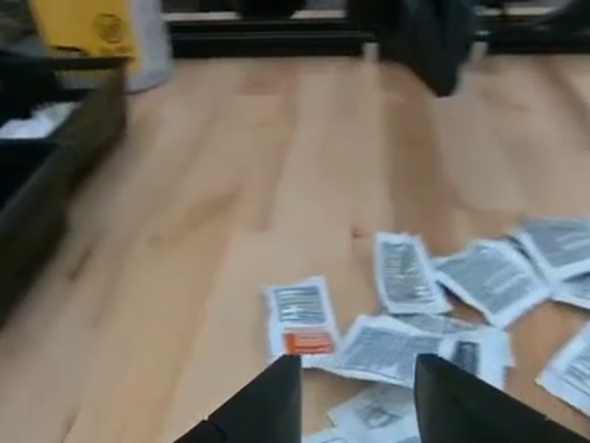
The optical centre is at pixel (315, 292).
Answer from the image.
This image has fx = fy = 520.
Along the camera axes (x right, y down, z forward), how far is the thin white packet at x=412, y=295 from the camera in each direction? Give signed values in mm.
[48, 2, 253]
